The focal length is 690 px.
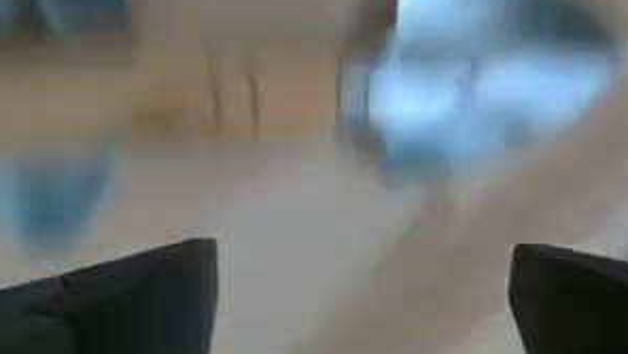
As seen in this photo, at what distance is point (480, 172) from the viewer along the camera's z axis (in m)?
0.176

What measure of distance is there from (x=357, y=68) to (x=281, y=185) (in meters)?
0.032

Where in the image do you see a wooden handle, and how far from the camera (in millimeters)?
[132,98], 128 millimeters

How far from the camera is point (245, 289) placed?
168 mm

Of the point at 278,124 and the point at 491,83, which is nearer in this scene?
the point at 278,124

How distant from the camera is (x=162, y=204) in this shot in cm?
15.1

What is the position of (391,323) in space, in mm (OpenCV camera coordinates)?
(21, 40, 189)

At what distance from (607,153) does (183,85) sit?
0.119 m

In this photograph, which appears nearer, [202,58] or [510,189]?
[202,58]

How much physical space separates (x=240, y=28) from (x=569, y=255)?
79 mm

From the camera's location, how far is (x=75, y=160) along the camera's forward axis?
13.5cm

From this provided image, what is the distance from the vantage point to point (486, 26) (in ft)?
0.511

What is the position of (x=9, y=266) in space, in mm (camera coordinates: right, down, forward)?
(-65, 19, 146)

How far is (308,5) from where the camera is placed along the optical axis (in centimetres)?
14.2

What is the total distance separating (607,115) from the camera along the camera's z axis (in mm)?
181

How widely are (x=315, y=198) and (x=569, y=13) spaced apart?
75mm

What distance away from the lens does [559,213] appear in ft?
0.627

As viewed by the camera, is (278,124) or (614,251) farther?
(614,251)
